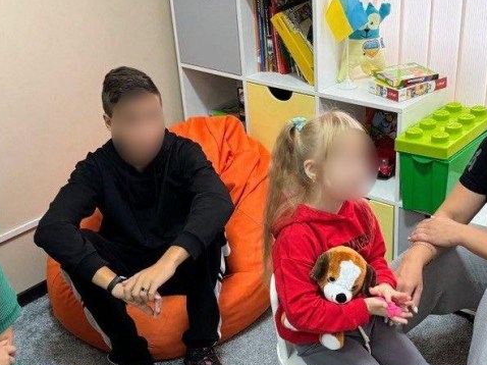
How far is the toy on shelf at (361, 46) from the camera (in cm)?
231.8
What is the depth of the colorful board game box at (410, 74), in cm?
220.5
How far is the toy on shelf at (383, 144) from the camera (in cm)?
245.5
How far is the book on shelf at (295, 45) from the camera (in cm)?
234.8
